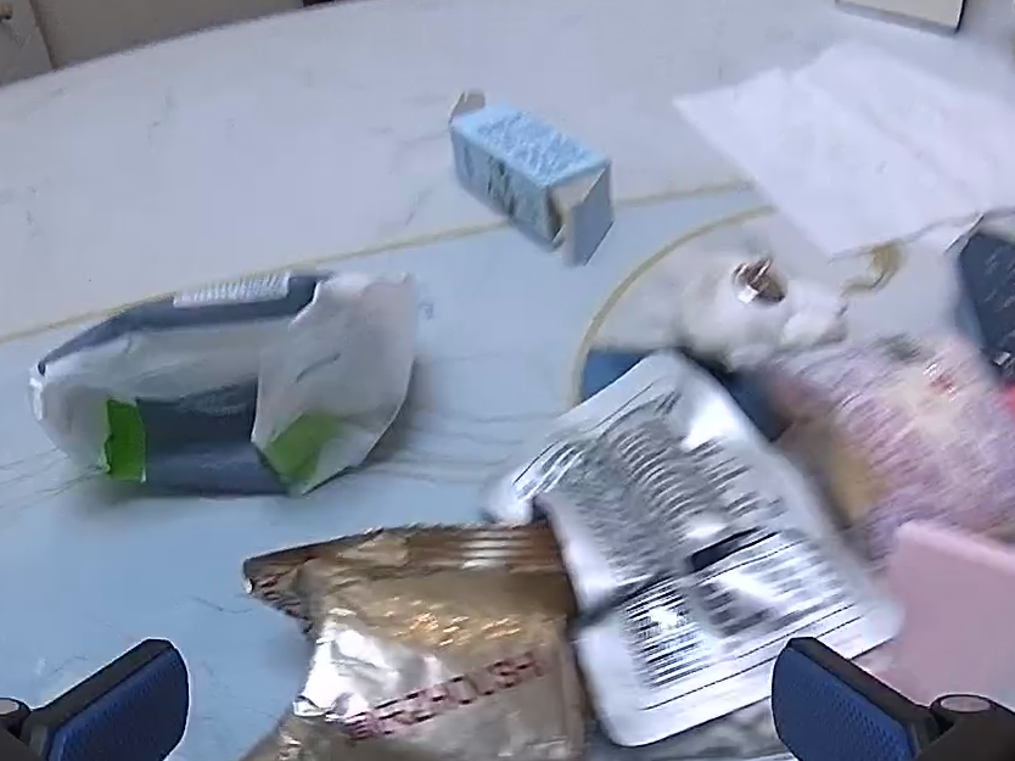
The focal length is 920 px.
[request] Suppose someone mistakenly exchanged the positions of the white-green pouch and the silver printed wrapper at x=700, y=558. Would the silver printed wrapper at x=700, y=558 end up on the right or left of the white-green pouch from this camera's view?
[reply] left
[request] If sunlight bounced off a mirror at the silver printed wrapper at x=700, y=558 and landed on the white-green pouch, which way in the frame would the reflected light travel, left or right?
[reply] left
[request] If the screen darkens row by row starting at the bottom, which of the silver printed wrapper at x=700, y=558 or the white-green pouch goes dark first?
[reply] the silver printed wrapper
